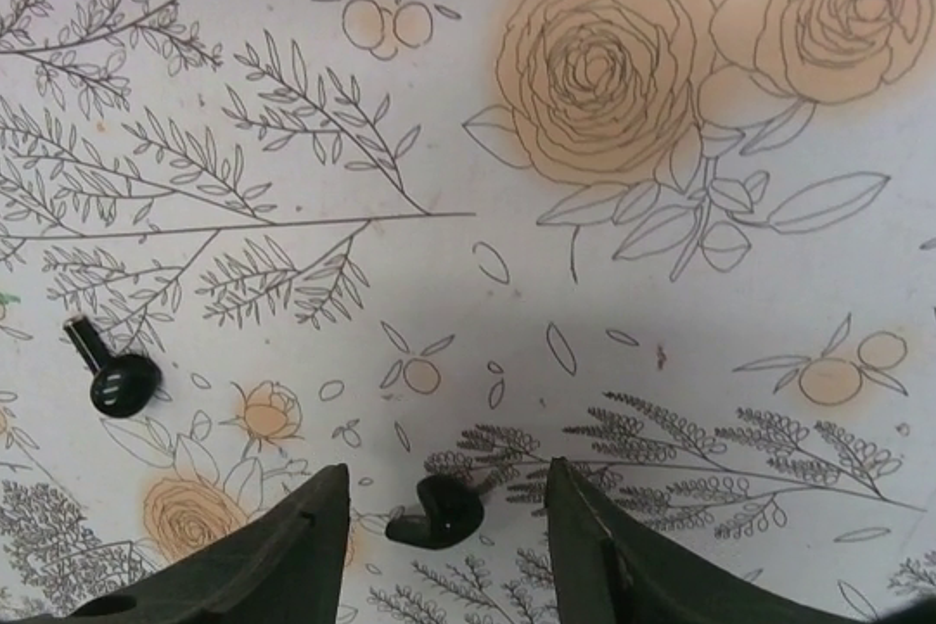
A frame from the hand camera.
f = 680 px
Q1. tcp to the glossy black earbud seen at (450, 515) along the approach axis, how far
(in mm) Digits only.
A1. 5

